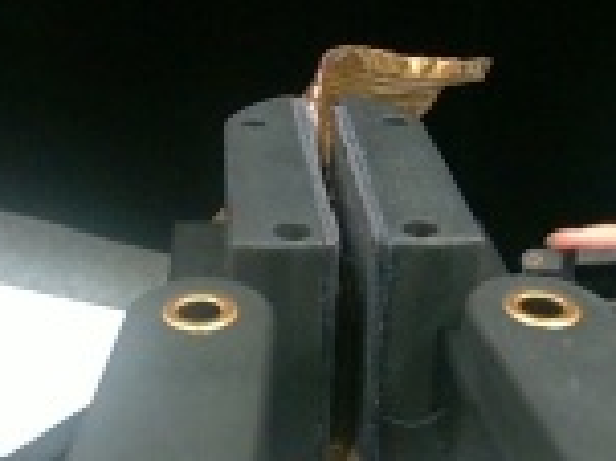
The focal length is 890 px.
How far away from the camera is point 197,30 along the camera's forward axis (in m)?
1.152

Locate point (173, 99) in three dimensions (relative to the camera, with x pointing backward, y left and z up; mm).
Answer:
(-1213, 188, 181)

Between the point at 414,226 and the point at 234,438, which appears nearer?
the point at 234,438

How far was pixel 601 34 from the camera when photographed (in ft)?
3.292

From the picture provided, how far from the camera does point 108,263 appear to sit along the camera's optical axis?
1.554 metres

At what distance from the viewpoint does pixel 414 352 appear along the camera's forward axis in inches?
3.40

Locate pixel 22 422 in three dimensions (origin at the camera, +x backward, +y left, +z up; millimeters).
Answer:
(-445, 146, -97)

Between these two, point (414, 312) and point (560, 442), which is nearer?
point (560, 442)

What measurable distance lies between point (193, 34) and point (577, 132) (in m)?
0.498

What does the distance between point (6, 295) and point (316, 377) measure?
48.1 cm

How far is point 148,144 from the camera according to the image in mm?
1261

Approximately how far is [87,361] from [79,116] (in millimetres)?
848

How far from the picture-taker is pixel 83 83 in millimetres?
1243

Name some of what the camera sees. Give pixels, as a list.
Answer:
- crinkled gold foil (393, 79)

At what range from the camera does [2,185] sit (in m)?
1.394

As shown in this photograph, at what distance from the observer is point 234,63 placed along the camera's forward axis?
1.157m

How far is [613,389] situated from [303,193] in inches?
1.51
